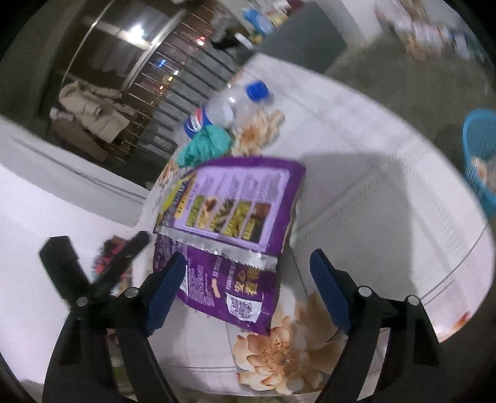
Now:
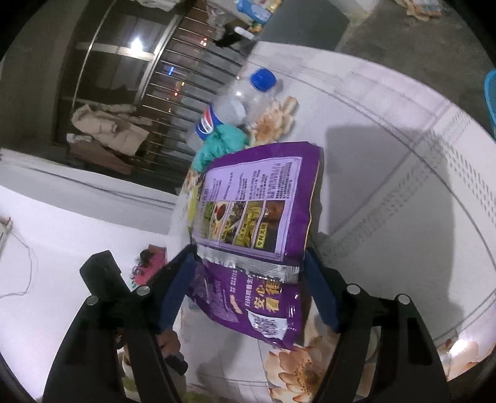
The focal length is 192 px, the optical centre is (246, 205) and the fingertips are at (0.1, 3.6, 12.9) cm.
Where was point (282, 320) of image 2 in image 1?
[258, 303]
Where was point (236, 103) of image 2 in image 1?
[226, 107]
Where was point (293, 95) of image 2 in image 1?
[281, 109]
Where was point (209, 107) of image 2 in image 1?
[200, 107]
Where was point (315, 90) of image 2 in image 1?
[302, 108]
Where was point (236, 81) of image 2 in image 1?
[229, 87]
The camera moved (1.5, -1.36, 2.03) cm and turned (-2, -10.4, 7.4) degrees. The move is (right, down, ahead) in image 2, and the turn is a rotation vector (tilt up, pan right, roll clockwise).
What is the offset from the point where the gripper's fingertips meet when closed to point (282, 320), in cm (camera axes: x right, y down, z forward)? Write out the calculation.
Same point in image 1: (258, 303)
Lens distortion: too large to triangulate
Estimated depth ≈ 10.9 cm
Right of the camera ≈ 2.4 cm
Down from the camera ≈ 7.7 cm
Offset = (right, down, depth) − fingertips = (2.4, 7.7, 10.9) − (0.1, 3.6, 12.9) = (2.3, 4.1, -2.0) cm
Would closing now pinch that exact spot? no
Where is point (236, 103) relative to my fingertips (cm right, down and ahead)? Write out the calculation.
Same point in image 1: (226, 107)
Lens distortion: too large to triangulate
Estimated depth ≈ 24.4 cm
Right of the camera ≈ -1.4 cm
Down from the camera ≈ -14.4 cm
Offset = (right, down, depth) − fingertips = (-1.4, -14.4, 24.4) − (0.1, 3.6, 12.9) = (-1.5, -18.0, 11.5) cm
Would closing now pinch that exact spot? no
